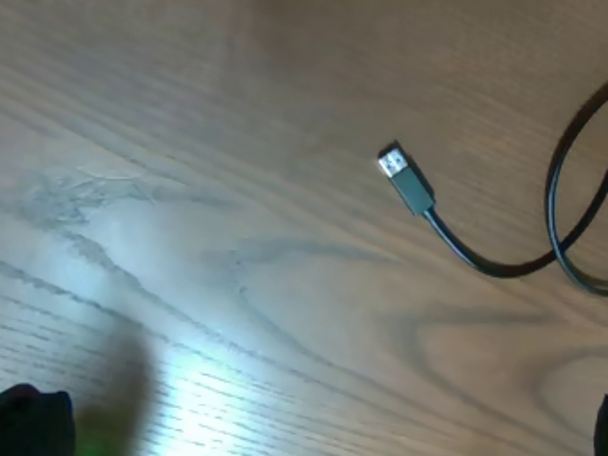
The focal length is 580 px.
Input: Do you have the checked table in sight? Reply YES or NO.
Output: NO.
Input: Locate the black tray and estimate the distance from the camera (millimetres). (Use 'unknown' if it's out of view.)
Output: unknown
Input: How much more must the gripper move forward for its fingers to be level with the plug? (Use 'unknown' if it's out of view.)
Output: 230 millimeters.
